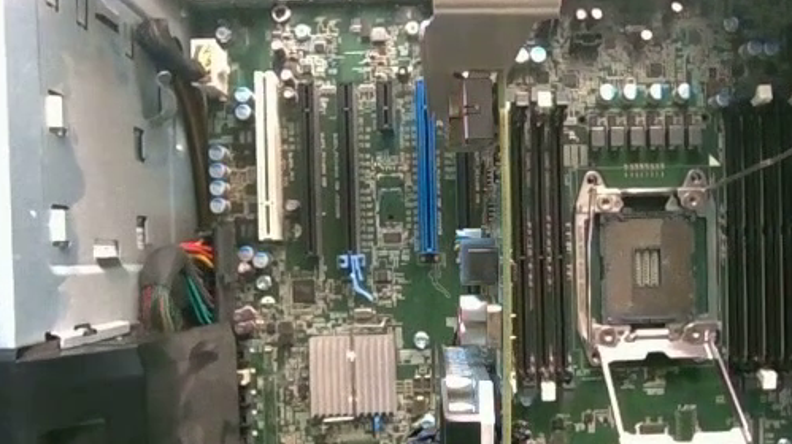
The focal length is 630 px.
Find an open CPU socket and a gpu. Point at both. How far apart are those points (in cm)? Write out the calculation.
Open CPU socket: pixel (645, 262), depth ≈ 33.2 cm
Gpu: pixel (470, 435), depth ≈ 12.1 cm
Difference in the image plane ≈ 10.9 cm
Depth difference = 33.2 - 12.1 = 21.1 cm
Straight-line distance = √(difference in the image plane² + depth difference²) = √(10.9² + 21.1²) = 23.7 cm
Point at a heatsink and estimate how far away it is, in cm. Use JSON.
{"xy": [351, 370], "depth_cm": 32.8}
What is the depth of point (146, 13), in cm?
28.0
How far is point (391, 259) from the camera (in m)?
0.33
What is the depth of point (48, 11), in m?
0.21
